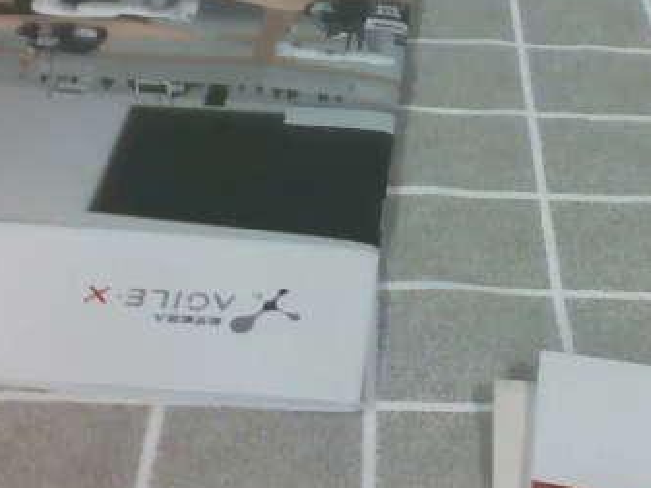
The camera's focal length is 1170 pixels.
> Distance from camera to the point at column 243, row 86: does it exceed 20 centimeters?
Yep
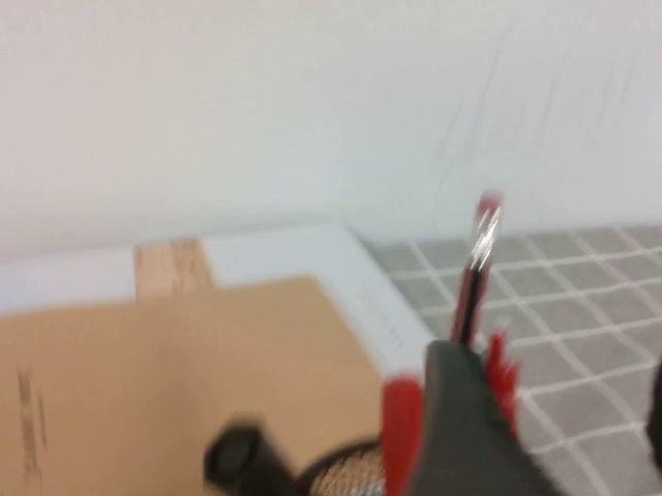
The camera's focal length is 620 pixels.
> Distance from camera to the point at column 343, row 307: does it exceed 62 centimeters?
Nope
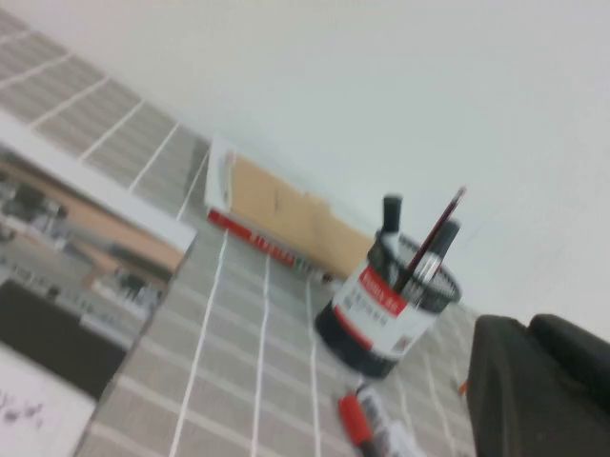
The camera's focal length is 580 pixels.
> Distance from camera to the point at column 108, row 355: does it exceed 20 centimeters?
Yep
